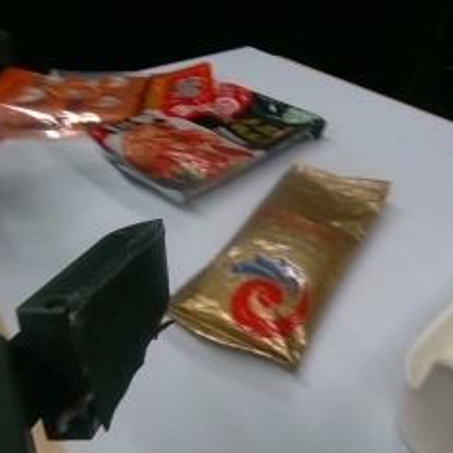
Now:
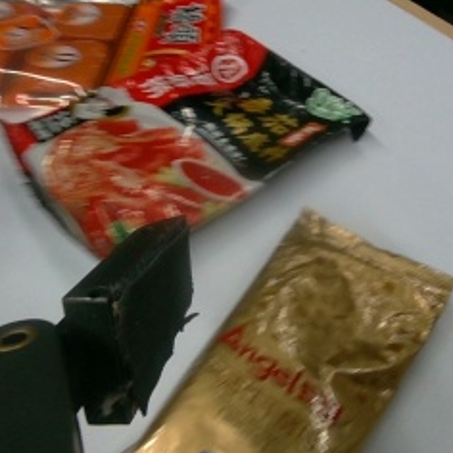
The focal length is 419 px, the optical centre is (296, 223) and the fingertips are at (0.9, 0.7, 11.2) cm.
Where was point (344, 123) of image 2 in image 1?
[310, 124]
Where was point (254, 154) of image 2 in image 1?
[254, 141]
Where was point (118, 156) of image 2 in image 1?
[169, 137]
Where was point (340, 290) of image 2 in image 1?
[323, 192]
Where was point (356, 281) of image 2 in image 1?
[331, 188]
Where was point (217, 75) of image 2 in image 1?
[219, 109]
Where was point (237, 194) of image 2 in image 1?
[249, 156]
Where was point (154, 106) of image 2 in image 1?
[183, 119]
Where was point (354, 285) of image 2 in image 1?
[330, 190]
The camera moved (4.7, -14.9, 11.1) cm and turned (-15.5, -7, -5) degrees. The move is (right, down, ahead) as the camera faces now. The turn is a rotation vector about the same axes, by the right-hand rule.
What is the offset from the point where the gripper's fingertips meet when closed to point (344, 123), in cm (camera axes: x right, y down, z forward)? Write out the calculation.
In image 1: (310, 124)
Lens distortion: small
Corrected for the turn = (310, 124) rotated by (15.5, 7, 5) degrees = (382, -5)
Parallax in y = -5 - 123 = -128 px
Pixels from centre = -5 - 223 = -228 px
Depth = (focal length · move down - pixels from centre · move ahead) / parallax = (419 · (-14.9) - (-228) · 11.1) / (-128) = (-6243.1 - (-2530.8)) / (-128) = -3712.3 / (-128) = 29.0 cm
Right of the camera = (x - centre x) · depth / focal length = (344 - 296) · 29.0 / 419 = 3.3 cm
Down from the camera = (y - centre y) · depth / focal length = (123 - 223) · 29.0 / 419 = -6.9 cm
From the fingertips = (right, down, depth) - fingertips = (3.3, -6.9, 29.0) - (0.9, 0.7, 11.2) = (2.4, -7.6, 17.8) cm
Between the fingers? no
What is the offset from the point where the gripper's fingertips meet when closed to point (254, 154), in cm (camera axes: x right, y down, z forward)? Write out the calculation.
In image 1: (254, 141)
Lens distortion: small
Corrected for the turn = (254, 141) rotated by (15.5, 7, 5) degrees = (317, 13)
Parallax in y = 13 - 154 = -141 px
Pixels from centre = 13 - 223 = -210 px
Depth = (focal length · move down - pixels from centre · move ahead) / parallax = (419 · (-14.9) - (-210) · 11.1) / (-141) = (-6243.1 - (-2331)) / (-141) = -3912.1 / (-141) = 27.7 cm
Right of the camera = (x - centre x) · depth / focal length = (254 - 296) · 27.7 / 419 = -2.8 cm
Down from the camera = (y - centre y) · depth / focal length = (154 - 223) · 27.7 / 419 = -4.6 cm
From the fingertips = (right, down, depth) - fingertips = (-2.8, -4.6, 27.7) - (0.9, 0.7, 11.2) = (-3.7, -5.3, 16.5) cm
Between the fingers? no
